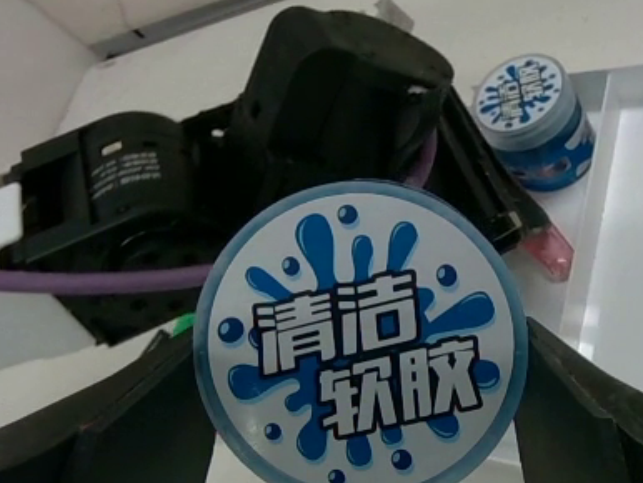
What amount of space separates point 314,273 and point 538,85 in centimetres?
32.3

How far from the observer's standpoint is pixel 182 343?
12.8 centimetres

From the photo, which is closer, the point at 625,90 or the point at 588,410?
the point at 588,410

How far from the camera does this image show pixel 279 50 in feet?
0.771

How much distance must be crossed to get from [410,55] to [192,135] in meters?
0.091

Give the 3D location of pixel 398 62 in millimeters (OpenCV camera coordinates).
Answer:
(28, -64, 235)

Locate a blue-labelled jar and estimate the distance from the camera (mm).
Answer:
(362,345), 123 mm

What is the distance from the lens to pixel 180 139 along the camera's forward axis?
0.851ft

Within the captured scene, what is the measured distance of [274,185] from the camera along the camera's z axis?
25.0cm

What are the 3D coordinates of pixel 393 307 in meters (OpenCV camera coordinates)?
(0.014, 0.012, 0.123)

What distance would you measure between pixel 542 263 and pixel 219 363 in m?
0.333

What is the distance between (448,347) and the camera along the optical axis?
0.400ft

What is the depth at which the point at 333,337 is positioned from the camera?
12.4 cm

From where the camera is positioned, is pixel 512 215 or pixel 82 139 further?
pixel 512 215

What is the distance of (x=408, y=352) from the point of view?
12.3 centimetres

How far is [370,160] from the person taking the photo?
0.250 metres

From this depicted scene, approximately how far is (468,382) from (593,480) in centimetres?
4.0

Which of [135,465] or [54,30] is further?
[54,30]
